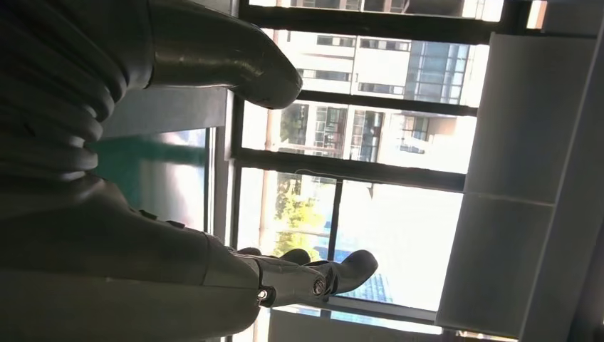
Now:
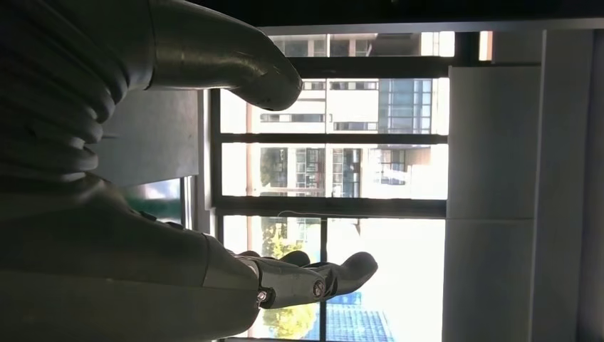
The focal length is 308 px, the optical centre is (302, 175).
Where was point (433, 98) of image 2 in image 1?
[467, 66]
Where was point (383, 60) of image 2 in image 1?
[420, 19]
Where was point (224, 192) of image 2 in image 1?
[243, 145]
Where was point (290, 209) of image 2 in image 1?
[306, 167]
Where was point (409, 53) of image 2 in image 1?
[449, 13]
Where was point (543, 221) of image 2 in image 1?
[562, 205]
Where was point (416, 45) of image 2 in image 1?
[458, 4]
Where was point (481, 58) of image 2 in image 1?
[530, 25]
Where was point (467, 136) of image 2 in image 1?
[499, 112]
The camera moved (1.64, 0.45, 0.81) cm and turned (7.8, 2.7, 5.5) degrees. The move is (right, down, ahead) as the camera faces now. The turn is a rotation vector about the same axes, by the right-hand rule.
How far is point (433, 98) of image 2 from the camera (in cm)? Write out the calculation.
Same point in image 1: (467, 66)
Lens distortion: small
Without the rotation = (467, 66) rotated by (-7.8, -2.7, -5.5) degrees = (434, 100)
Shift in y = 100 - 98 = 2 px, too small to triangulate
Depth by eye ≈ 167.3 cm
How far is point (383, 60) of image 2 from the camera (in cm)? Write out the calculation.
Same point in image 1: (420, 19)
Lens distortion: small
Without the rotation = (420, 19) rotated by (-7.8, -2.7, -5.5) degrees = (385, 61)
Shift in x = 385 - 383 = 2 px, too small to triangulate
Depth by eye ≈ 168.1 cm
